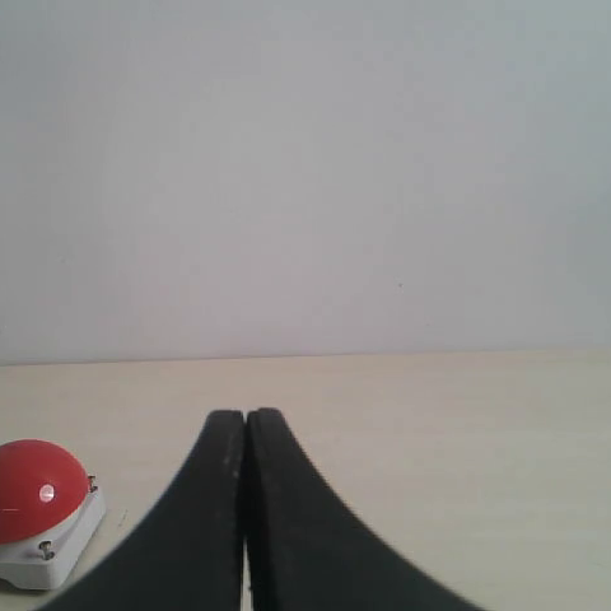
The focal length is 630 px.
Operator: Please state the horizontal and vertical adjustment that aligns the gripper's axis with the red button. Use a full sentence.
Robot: Aiming the tool tip at the red button without moving forward requires 5 inches to the left and 7 inches down.
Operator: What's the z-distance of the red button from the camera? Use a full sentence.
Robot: The red button appears at a camera distance of 16 inches.
